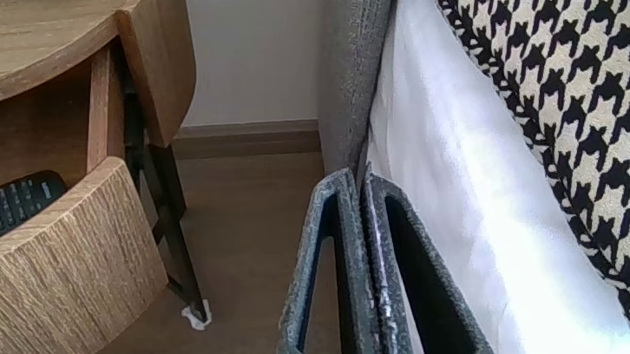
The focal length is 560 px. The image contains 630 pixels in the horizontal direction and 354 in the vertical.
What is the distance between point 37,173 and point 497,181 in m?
0.335

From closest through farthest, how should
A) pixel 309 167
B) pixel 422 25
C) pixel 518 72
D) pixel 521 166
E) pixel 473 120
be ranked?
1. pixel 518 72
2. pixel 521 166
3. pixel 473 120
4. pixel 422 25
5. pixel 309 167

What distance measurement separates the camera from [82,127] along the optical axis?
1.519 ft

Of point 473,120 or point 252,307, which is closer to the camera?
point 473,120

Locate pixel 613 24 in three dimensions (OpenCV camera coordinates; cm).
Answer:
(10.8, -5.5, 20.9)

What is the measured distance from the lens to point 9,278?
275 mm

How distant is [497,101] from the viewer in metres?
0.326

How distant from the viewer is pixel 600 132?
206mm

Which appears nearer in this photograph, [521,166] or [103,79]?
[521,166]

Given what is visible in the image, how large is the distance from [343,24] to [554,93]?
14.18 inches

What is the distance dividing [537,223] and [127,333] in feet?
2.495

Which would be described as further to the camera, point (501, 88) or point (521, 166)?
point (521, 166)

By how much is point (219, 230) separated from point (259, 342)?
0.231m

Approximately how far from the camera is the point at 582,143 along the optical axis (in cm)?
21.1

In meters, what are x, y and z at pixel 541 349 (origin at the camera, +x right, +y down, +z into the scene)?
(0.101, 0.077, 0.248)

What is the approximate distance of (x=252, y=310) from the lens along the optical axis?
2.932 ft

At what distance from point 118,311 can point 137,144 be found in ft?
0.539

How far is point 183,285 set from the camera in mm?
806

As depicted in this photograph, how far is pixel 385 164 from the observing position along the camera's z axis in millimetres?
541

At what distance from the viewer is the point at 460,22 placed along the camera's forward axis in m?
0.272

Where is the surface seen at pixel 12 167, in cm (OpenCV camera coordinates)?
(-24.1, -0.7, 43.8)

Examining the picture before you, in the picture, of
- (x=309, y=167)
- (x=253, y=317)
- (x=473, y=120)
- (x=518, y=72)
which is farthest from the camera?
(x=309, y=167)
